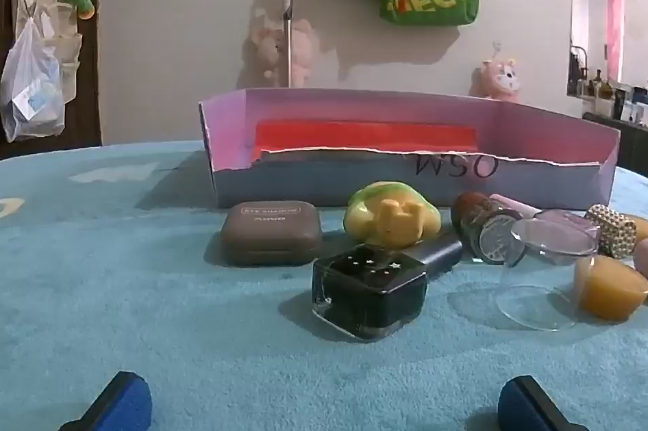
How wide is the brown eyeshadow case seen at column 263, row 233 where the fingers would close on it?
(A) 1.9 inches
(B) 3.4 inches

(A)

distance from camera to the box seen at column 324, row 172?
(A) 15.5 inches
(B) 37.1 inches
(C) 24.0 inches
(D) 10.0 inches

(D)

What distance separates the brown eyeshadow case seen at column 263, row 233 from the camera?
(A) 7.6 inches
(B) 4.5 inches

(A)

